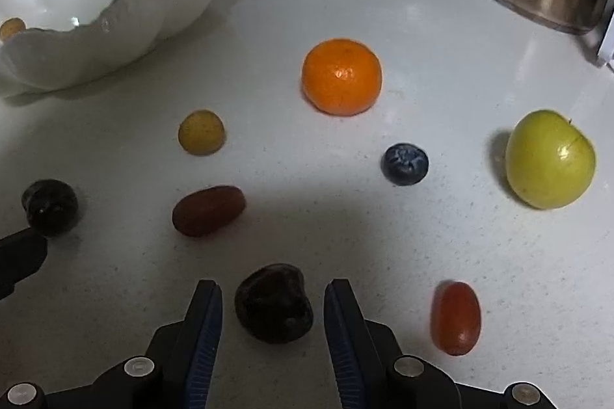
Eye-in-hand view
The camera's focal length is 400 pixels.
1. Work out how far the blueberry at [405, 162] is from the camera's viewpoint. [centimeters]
17.8 centimeters
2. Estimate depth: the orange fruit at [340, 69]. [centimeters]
19.8 centimeters
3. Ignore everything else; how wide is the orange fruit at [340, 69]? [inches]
1.7 inches
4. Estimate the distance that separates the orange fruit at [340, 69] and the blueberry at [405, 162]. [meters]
0.059 meters
